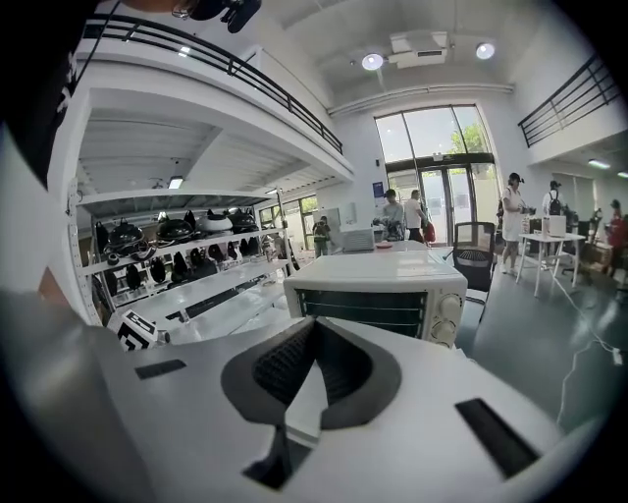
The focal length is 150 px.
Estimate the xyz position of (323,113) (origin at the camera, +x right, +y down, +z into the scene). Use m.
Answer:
(0.216, -4.080, 3.661)

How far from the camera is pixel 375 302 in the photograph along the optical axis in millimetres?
320

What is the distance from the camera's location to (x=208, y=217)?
1.209 meters

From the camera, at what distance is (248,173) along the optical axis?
3.200m

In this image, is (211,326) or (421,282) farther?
(211,326)

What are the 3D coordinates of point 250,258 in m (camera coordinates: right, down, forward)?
(-0.965, 0.185, 2.077)

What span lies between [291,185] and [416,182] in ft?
13.142

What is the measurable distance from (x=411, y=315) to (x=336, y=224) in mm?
4480

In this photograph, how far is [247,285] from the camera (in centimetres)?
241.9

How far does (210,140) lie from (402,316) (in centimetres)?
250.2

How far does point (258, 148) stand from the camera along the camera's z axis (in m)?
2.300

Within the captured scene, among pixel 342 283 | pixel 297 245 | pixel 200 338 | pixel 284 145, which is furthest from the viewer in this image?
pixel 297 245

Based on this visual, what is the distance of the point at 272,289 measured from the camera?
1.968m

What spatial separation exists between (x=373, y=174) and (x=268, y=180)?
10.033 ft

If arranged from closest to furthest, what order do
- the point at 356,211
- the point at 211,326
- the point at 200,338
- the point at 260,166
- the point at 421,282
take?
1. the point at 421,282
2. the point at 200,338
3. the point at 211,326
4. the point at 260,166
5. the point at 356,211

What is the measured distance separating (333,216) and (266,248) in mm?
3170

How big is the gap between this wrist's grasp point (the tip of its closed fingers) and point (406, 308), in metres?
0.300

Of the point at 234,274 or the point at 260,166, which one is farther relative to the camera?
the point at 260,166

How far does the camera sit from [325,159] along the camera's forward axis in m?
2.818

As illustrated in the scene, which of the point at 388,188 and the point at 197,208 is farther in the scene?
the point at 388,188

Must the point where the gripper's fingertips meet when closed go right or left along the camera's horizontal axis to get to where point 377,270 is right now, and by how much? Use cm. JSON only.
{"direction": "right", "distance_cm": 15.6}

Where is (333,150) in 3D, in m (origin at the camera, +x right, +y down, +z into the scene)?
(0.378, -2.143, 2.990)

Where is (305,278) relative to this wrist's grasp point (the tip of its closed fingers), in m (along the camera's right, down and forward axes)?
(-0.020, 0.028, 0.263)

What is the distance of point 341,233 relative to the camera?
191.3cm

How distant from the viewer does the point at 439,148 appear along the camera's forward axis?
306.9cm

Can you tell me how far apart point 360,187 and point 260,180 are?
117.18 inches

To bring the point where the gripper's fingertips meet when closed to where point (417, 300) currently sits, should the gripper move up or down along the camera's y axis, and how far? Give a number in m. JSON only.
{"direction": "down", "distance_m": 0.066}
